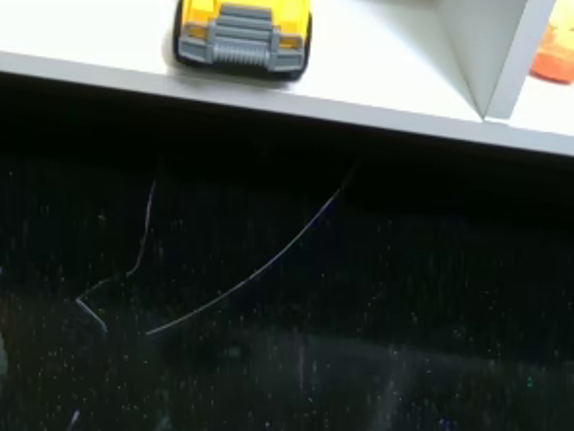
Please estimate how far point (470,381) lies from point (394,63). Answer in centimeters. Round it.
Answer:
16 cm
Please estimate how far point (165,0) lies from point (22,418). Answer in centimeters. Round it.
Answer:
23 cm
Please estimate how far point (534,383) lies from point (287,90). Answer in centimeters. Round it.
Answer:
18 cm
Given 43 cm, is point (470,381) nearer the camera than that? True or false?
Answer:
True
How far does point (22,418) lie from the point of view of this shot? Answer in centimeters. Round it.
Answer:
25 cm
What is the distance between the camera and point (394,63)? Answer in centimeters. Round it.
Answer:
33 cm
